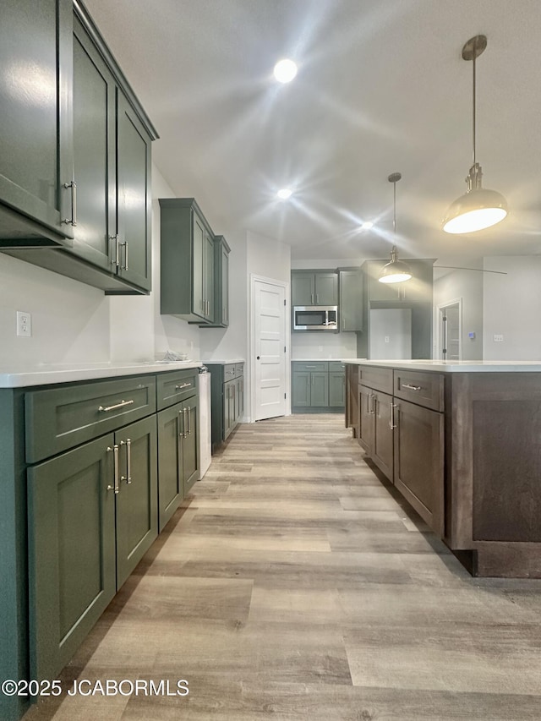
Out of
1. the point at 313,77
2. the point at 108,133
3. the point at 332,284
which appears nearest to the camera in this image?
the point at 108,133

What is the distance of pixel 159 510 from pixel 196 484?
84 cm

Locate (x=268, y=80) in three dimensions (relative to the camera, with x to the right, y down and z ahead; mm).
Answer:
(-14, -1873, 2033)

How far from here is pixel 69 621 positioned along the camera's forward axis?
86 centimetres

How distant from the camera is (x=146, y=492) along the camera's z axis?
1351mm

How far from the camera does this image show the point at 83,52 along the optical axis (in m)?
1.26

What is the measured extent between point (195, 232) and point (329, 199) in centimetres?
171

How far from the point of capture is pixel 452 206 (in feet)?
6.65

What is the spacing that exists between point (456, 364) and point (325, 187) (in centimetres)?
281

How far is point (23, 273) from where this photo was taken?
136 cm

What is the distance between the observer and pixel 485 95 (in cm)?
216

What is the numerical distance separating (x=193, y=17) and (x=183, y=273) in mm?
1673

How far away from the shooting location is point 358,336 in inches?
226

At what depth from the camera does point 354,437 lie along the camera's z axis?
339 cm

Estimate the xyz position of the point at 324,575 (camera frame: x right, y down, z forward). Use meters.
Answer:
(0.24, 0.96, 1.36)

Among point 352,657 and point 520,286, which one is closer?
point 352,657

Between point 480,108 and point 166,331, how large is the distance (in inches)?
126

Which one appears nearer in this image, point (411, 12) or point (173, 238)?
point (411, 12)

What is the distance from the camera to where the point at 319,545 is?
1.57 meters

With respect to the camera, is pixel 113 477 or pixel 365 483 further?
pixel 365 483

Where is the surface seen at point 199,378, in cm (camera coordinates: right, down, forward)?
(-55, 14, 235)

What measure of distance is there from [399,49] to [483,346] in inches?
214

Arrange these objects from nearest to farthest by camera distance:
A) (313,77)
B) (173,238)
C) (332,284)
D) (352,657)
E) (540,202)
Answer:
(352,657)
(313,77)
(173,238)
(540,202)
(332,284)
